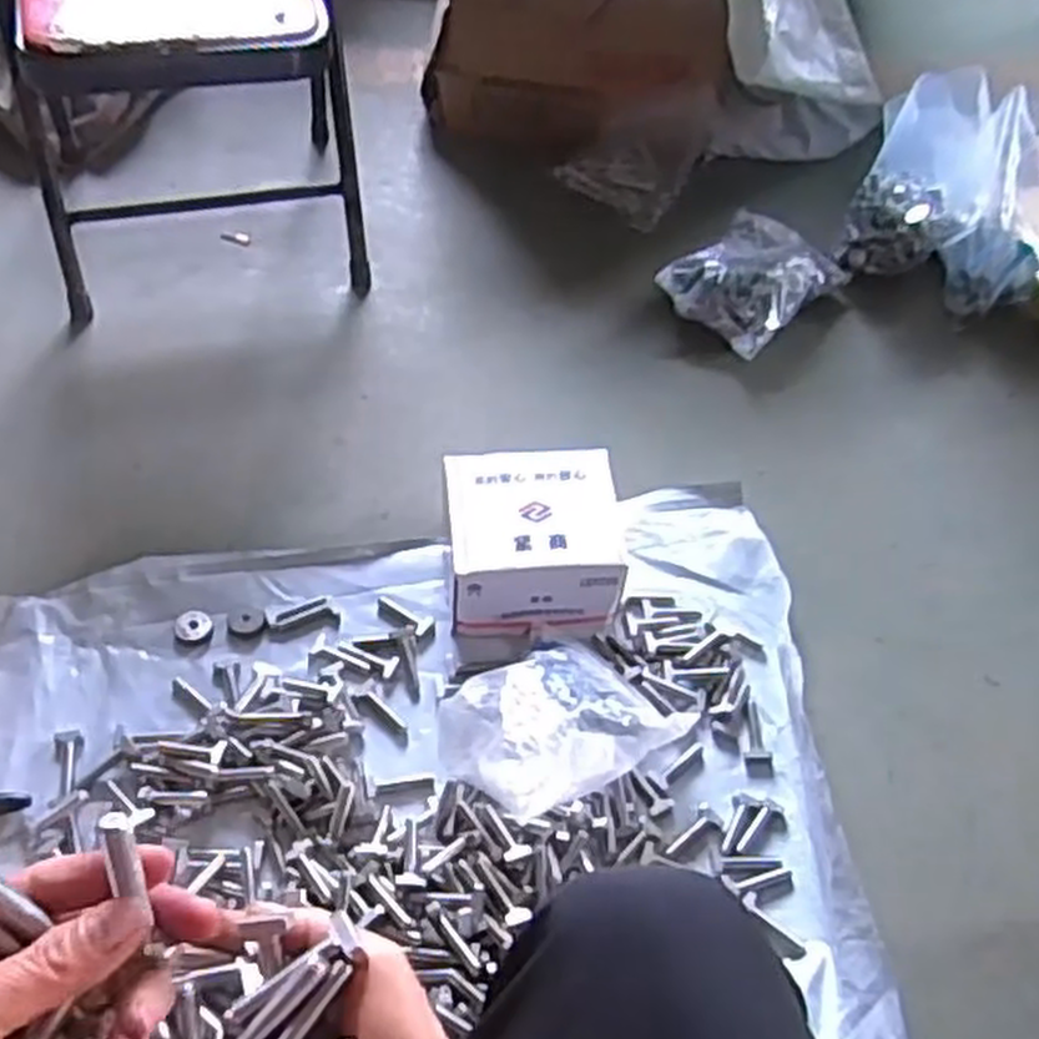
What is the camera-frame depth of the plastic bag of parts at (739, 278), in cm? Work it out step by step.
Opposite edges: (684, 321), (798, 233)
Physical span across the line of sight ≈ 16.1 cm
Apparent span = √((798 - 684)² + (321 - 233)²) = 144 px
Focal length ≈ 980 px
Distance from the camera = focal length × physical span / apparent span = 980 × 16.1 / 144 = 109.6 cm
